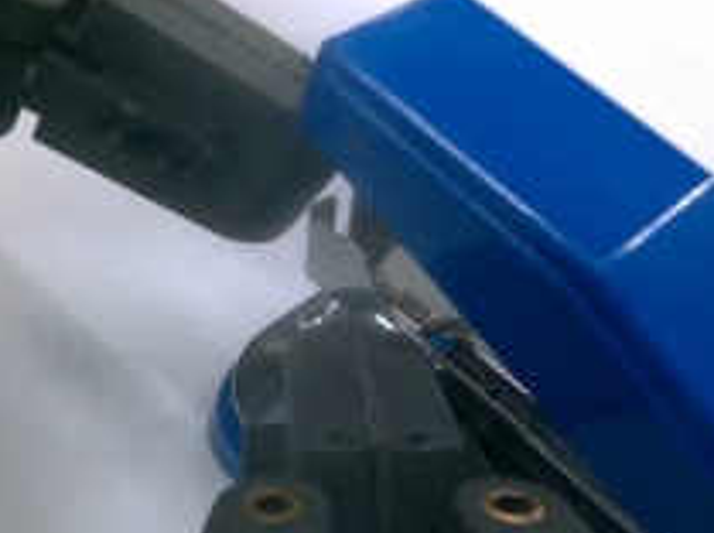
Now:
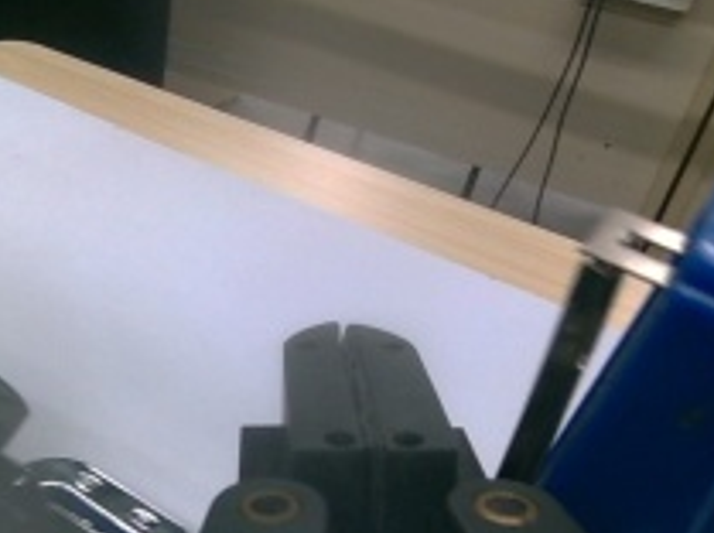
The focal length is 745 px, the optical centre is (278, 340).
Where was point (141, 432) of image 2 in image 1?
hidden
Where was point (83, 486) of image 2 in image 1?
hidden
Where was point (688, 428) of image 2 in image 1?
on the gripper
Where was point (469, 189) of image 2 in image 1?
out of view
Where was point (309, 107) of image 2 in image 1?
out of view
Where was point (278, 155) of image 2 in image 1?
out of view
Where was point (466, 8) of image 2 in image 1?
out of view
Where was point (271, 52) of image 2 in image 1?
out of view
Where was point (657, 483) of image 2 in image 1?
on the gripper
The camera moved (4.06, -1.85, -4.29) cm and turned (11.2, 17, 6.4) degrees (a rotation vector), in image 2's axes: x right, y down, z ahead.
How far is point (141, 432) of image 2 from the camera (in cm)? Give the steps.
Same point in image 1: hidden, so can't triangulate
Depth by eye: about 21.6 cm
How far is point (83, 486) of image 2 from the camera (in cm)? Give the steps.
Same point in image 1: hidden, so can't triangulate
Depth by eye: about 17.5 cm
